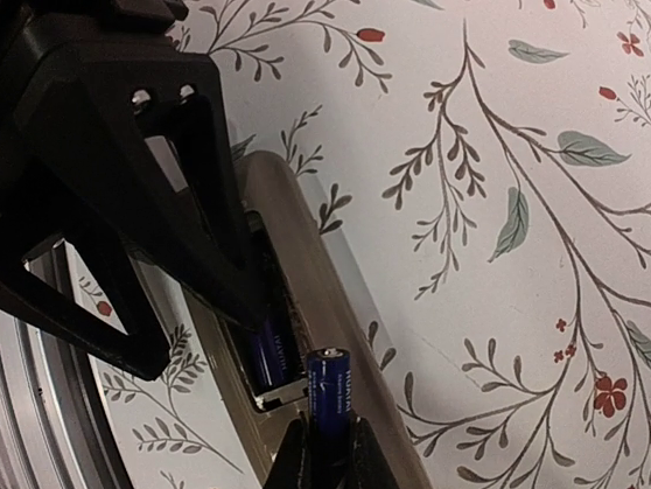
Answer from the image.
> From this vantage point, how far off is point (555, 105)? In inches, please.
5.0
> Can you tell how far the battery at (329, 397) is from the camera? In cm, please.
8.6
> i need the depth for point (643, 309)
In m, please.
0.110
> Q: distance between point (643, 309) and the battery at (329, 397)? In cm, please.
11.6
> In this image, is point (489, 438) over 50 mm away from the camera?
Yes
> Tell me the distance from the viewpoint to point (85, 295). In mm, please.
148
